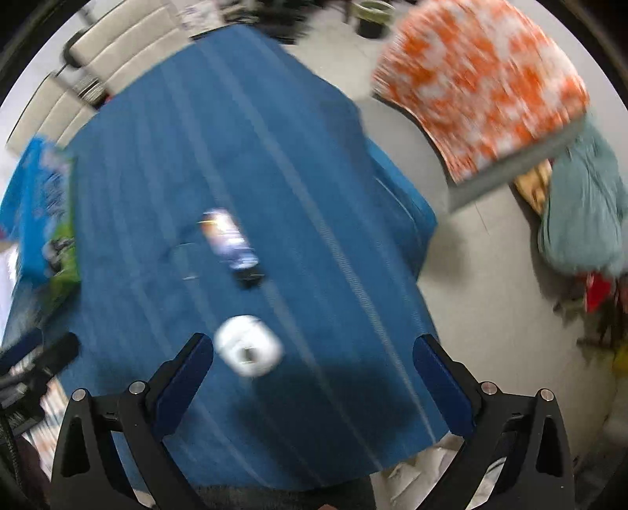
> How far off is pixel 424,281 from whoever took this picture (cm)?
Somewhere near 99.7 centimetres.
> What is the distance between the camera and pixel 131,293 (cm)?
Roughly 22.1 centimetres.
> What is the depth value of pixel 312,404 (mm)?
208 millimetres or so.
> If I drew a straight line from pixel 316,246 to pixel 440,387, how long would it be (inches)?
It's about 6.7 inches.
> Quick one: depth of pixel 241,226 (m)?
Approximately 0.230 metres.
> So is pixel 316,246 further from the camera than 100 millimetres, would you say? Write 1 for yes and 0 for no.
1
